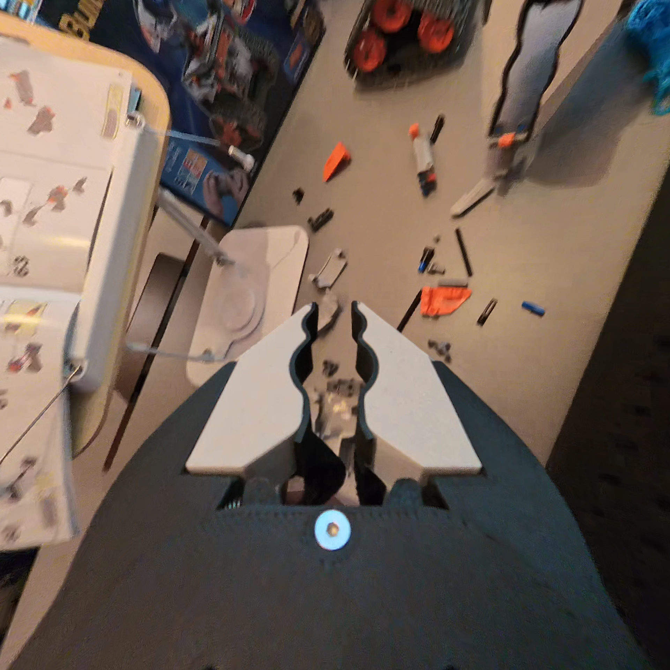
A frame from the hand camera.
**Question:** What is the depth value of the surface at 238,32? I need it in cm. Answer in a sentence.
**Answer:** The photo places the surface at 238,32 at a depth of 32.6 cm.

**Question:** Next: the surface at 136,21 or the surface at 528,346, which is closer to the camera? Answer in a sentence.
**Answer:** The surface at 136,21 and the surface at 528,346 differ in depth, and the closer of them is the surface at 528,346.

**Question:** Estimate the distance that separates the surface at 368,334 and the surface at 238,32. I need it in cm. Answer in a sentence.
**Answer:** The surface at 238,32 lies at a distance from the surface at 368,334 of about 43.2 cm.

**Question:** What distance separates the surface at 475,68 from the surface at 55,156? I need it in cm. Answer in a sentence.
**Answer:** The estimated distance from the surface at 55,156 to the surface at 475,68 is 37.4 cm.

